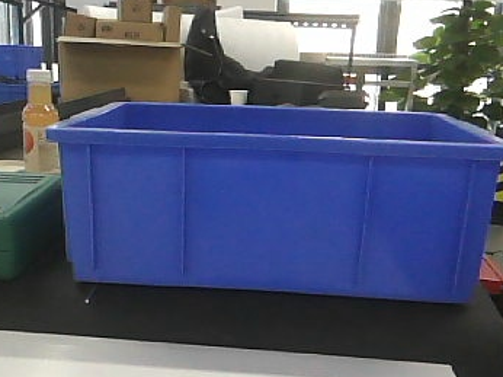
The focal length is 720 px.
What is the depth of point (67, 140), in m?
0.742
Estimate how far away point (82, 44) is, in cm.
263.0
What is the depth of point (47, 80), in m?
1.231
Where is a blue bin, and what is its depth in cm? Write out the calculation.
Position in the image: (278, 200)
Endpoints: (63, 186), (491, 211)
Span in the image = √((491 - 63)² + (211 - 186)²) = 429 px
Physical span ≈ 44.4 cm
Distance = focal length × physical span / span in the image = 720 × 44.4 / 429 = 74.5 cm
